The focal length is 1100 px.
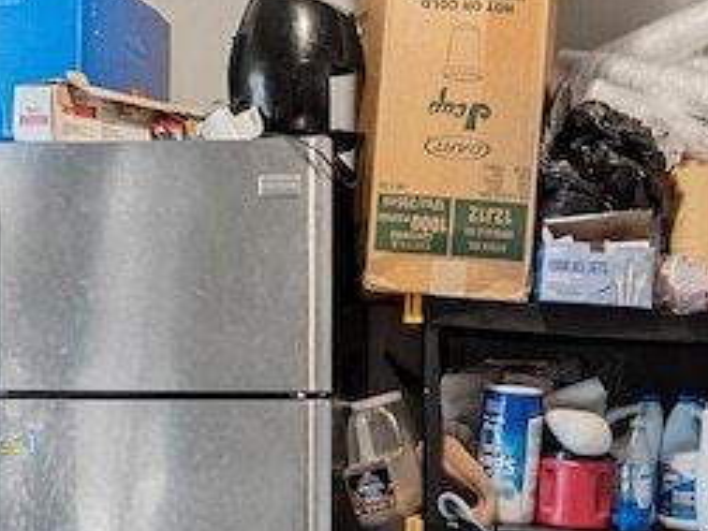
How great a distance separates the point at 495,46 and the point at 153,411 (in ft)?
3.21

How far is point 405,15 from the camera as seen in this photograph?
2.23 meters

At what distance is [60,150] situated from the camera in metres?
2.13

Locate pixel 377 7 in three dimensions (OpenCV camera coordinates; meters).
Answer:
(0.05, -0.53, 2.33)

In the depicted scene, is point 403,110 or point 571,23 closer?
point 403,110

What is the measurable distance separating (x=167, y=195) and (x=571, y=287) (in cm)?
80

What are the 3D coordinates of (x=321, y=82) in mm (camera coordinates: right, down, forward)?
(-65, -355, 2209)

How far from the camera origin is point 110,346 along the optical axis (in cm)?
208

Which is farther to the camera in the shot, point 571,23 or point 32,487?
point 571,23

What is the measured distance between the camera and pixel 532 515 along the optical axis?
2.20 meters

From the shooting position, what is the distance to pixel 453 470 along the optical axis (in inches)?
86.7

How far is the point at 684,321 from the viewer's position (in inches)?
85.6

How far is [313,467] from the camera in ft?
6.64

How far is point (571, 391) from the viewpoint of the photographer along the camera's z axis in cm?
231

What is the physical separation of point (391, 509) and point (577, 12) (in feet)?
4.45

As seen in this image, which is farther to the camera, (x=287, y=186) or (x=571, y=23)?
(x=571, y=23)

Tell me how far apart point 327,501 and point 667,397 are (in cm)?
97

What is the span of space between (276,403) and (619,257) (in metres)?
0.72

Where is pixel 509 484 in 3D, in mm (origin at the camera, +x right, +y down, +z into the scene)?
(315, 444, 2187)

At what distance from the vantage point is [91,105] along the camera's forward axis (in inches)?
88.4

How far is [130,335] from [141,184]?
0.95 feet
